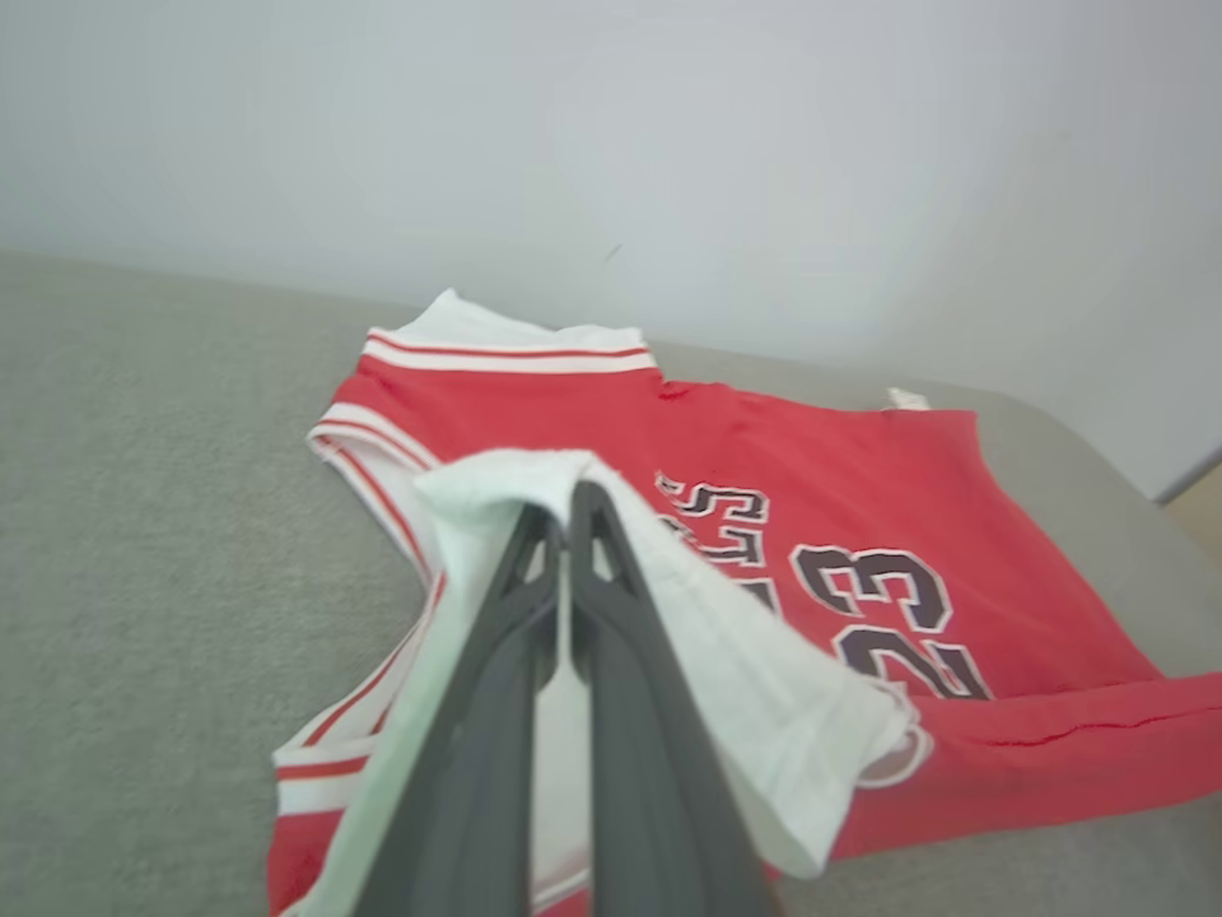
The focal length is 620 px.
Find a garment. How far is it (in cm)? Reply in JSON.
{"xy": [840, 507], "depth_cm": 32.8}
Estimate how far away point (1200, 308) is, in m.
0.76
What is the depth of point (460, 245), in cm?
49.8
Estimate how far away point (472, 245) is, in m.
0.50
